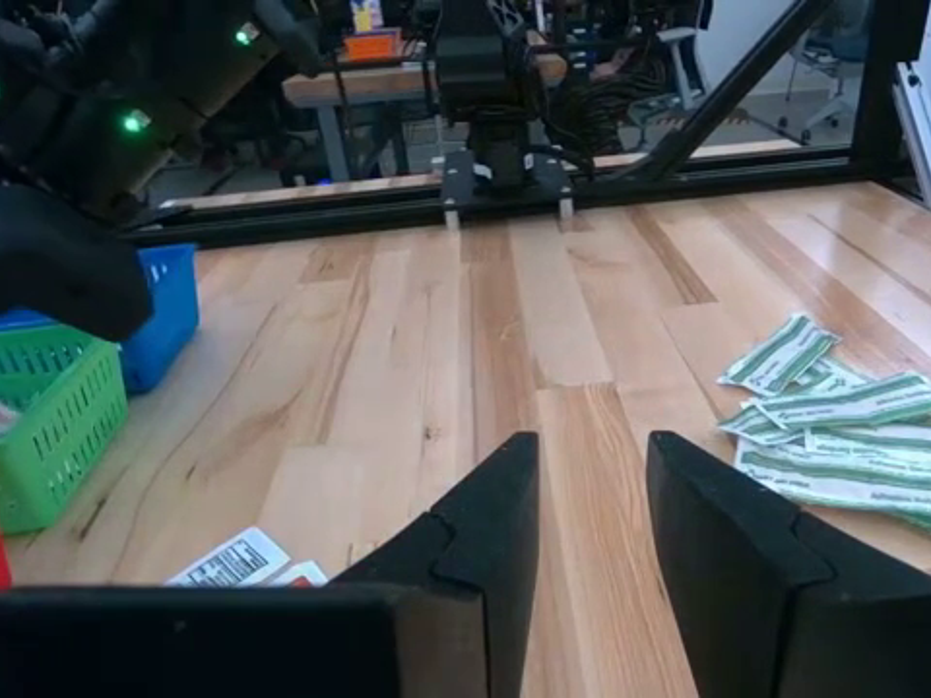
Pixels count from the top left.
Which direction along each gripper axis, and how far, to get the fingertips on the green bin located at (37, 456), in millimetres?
224 to the left, 76 down, 136 forward
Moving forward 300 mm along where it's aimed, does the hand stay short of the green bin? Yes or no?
no
